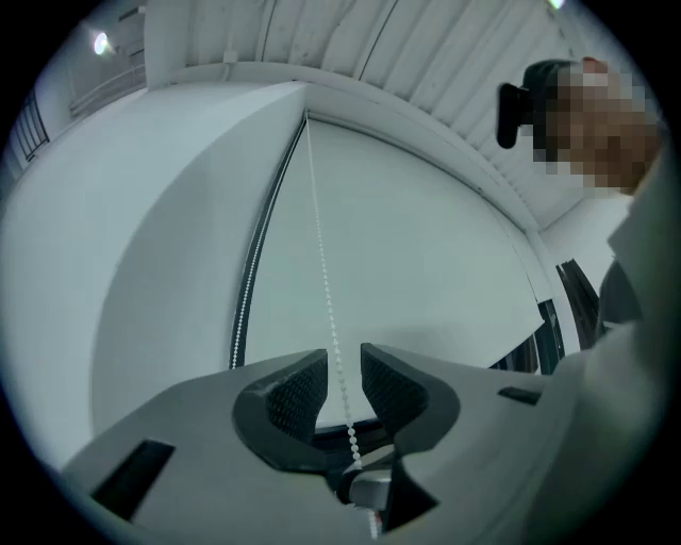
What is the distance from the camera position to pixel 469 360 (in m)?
0.306

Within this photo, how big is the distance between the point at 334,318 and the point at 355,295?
6.3 cm

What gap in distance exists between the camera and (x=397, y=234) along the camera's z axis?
0.426 m

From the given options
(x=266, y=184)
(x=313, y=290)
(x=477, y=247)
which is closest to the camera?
(x=313, y=290)

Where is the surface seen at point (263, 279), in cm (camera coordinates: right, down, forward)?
(-13.5, 1.6, 26.3)

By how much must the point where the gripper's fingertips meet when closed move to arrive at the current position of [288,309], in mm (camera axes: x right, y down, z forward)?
(-94, 11, 143)

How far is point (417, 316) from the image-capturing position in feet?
1.049

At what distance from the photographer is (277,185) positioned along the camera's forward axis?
383 mm

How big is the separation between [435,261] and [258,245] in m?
0.460

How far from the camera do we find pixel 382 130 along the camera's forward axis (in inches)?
33.61

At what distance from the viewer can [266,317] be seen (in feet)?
0.774

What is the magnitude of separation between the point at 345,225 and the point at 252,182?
0.728 feet

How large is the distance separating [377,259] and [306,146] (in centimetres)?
55.2

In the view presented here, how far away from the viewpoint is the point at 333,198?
41.9 cm

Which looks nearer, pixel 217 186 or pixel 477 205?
pixel 217 186

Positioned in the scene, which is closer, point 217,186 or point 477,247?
point 217,186

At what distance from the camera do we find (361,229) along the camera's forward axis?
39.1cm

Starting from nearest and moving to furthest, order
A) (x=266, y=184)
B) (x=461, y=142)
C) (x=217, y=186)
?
(x=217, y=186) → (x=266, y=184) → (x=461, y=142)

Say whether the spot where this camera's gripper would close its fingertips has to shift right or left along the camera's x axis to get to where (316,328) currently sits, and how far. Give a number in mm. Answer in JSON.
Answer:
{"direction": "left", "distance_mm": 48}

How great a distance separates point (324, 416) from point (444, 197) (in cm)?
98.8

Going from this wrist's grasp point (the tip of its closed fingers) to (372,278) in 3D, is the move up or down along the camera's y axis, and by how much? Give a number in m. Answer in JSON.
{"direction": "up", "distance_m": 0.037}

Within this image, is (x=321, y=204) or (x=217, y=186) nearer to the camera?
(x=217, y=186)

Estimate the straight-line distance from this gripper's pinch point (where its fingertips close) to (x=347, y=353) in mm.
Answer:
160

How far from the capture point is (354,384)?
0.225 meters

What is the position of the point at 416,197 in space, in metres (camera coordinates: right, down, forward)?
(0.311, -0.300, 0.590)

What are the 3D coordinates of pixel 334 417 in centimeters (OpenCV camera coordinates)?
(-0.9, 22.4, 19.2)

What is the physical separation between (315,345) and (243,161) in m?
0.303
